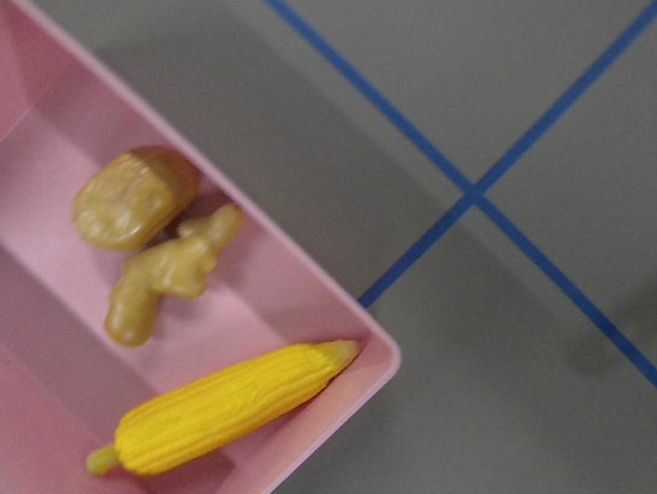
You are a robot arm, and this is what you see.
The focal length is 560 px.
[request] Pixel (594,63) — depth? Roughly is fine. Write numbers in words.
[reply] Forty centimetres
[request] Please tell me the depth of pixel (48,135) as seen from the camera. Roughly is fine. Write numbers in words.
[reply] Forty-two centimetres
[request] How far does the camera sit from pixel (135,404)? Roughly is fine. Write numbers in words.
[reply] Forty-two centimetres
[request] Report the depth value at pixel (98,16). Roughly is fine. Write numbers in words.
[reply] Forty-three centimetres
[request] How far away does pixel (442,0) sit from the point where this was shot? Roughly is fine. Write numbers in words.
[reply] Forty-two centimetres
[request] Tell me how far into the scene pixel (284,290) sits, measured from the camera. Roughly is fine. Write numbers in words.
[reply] Forty-one centimetres
